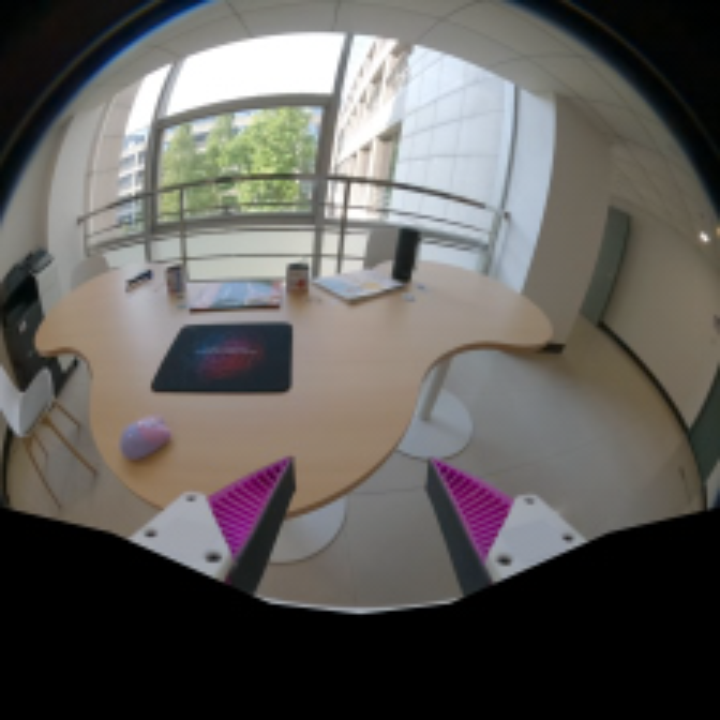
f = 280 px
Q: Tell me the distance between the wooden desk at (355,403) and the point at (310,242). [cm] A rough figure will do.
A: 187 centimeters
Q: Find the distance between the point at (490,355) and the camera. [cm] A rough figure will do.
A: 213 centimeters
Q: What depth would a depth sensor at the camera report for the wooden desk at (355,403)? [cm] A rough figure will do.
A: 50 centimeters
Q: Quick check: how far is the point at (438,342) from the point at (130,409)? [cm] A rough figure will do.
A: 73 centimeters
